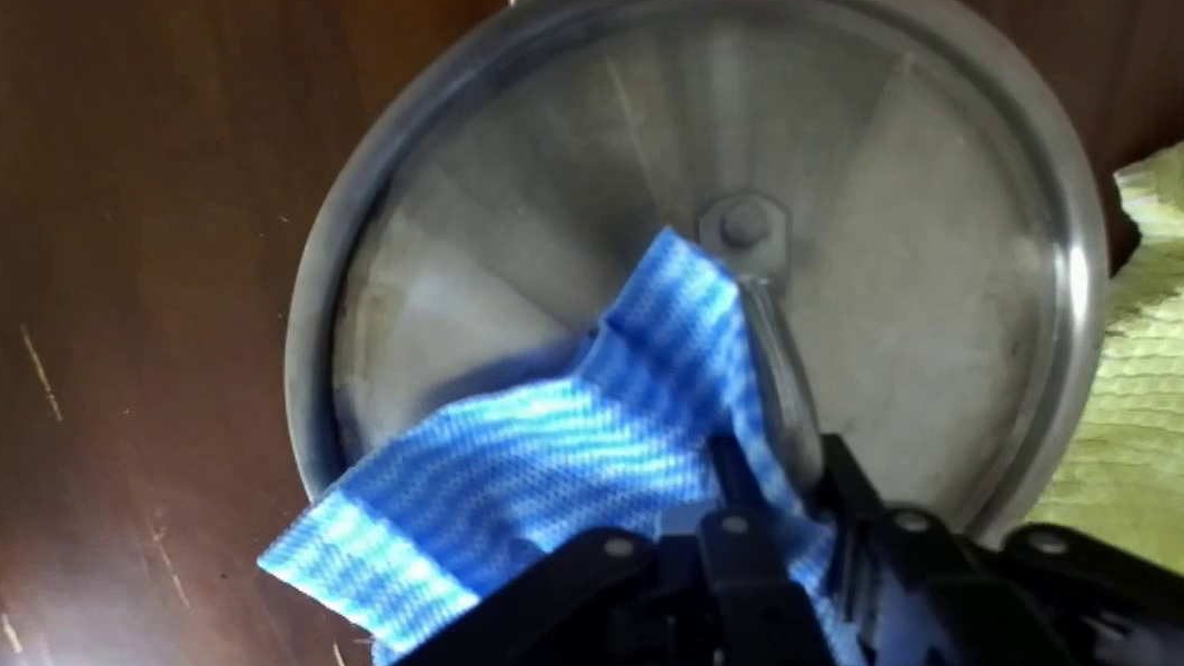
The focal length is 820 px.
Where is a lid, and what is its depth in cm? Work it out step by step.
Pixel: (627, 107)
Endpoints: (315, 228), (1105, 268)
Apparent span = sqrt((1105 - 315)^2 + (268 - 228)^2) = 791 px
True span ≈ 19.8 cm
Distance = focal length * true span / apparent span = 820 * 19.8 / 791 = 20.5 cm
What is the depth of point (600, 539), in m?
0.120
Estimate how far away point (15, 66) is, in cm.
24.9
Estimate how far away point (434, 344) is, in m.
0.212
